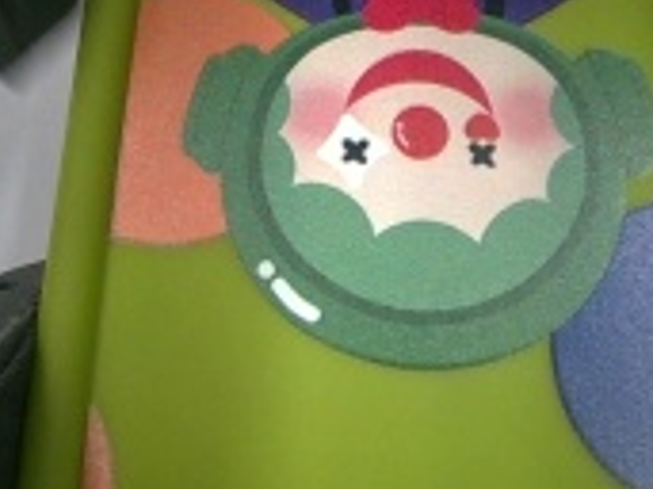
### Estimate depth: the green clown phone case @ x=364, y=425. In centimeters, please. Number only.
7.2

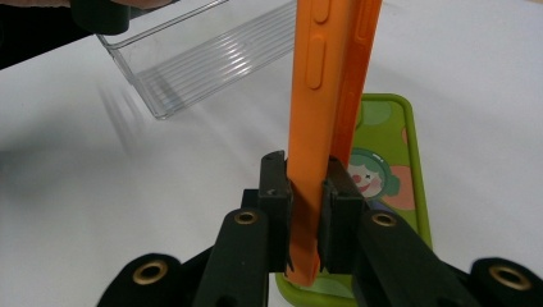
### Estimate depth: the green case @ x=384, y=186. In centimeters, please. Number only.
16.2

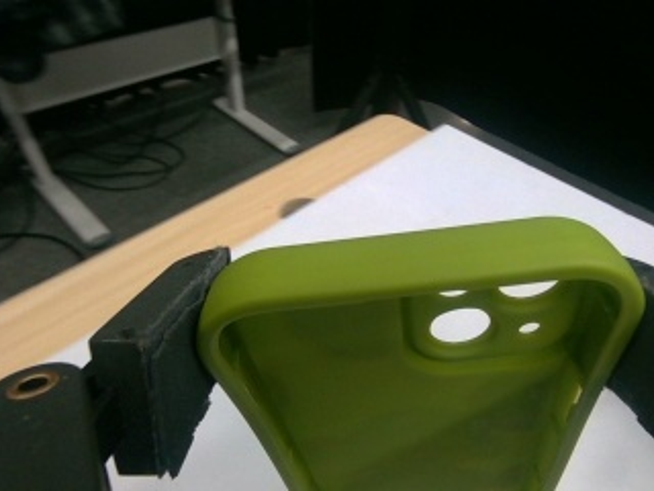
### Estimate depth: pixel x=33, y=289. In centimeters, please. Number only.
41.4

